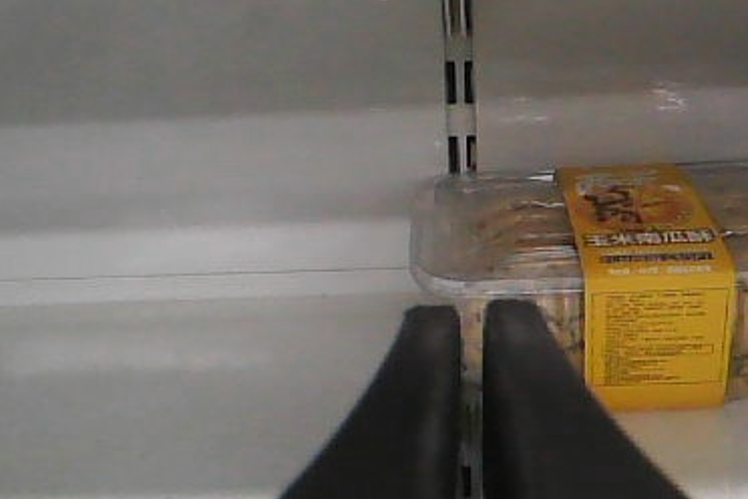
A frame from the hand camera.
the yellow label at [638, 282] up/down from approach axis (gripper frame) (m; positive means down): 0.169
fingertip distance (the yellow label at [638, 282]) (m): 0.368
